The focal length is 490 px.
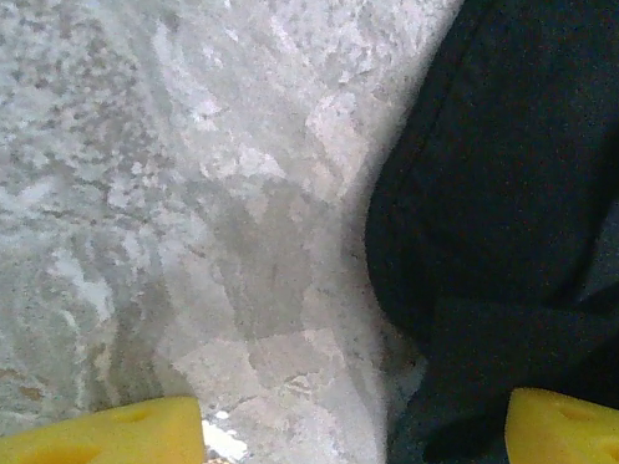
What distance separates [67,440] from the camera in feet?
0.24

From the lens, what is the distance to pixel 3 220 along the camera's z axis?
0.07 m

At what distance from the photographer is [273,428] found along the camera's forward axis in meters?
0.10

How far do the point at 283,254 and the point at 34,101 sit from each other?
1.77 inches

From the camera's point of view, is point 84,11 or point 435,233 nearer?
point 84,11

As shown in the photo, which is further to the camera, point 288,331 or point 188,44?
point 288,331

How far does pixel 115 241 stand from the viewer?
0.08 meters

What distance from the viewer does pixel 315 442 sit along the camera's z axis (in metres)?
0.11

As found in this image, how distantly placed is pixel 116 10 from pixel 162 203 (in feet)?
0.09

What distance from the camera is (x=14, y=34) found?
0.07m

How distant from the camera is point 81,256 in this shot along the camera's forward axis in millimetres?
77

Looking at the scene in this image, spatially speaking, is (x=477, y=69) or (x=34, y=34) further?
(x=477, y=69)

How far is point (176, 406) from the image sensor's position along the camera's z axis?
0.09 metres

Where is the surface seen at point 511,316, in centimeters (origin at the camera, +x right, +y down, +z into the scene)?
(3.5, 1.5, 8.3)

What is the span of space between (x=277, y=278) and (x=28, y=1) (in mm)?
55

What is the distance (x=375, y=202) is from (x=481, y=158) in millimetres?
26

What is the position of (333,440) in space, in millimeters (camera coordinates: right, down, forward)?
(5, 47, 110)

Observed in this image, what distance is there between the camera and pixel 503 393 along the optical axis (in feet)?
0.30

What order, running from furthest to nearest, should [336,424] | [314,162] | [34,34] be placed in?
[336,424], [314,162], [34,34]

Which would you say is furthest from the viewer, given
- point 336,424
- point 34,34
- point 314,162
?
point 336,424

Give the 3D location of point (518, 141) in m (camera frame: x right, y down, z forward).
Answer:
(0.045, -0.020, 0.103)

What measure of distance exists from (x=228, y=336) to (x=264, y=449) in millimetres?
29

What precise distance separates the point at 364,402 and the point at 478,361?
0.03 metres
